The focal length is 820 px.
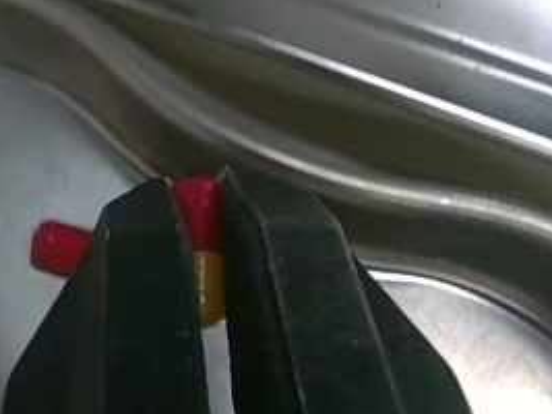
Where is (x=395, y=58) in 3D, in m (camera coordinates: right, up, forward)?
(0.017, 0.021, 0.121)

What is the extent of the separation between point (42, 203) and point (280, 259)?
0.212 ft

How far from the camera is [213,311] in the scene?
94mm

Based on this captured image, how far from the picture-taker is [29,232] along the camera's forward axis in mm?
128

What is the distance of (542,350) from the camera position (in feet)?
0.41

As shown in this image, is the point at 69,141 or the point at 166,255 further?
the point at 69,141

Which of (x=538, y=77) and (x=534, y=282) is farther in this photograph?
(x=538, y=77)

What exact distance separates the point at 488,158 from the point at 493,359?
29mm

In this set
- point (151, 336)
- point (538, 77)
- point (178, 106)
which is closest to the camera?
point (151, 336)

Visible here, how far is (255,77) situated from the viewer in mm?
123

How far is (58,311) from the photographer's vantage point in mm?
73

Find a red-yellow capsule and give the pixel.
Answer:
(197, 226)

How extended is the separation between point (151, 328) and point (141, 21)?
0.217 ft

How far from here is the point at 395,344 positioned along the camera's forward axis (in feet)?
0.24

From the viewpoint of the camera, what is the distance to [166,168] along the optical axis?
0.426 feet

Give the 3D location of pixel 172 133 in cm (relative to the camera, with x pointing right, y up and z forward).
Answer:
(-1.5, 1.1, 12.0)

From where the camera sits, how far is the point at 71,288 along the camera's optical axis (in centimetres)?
7.6

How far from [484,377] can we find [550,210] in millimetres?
26
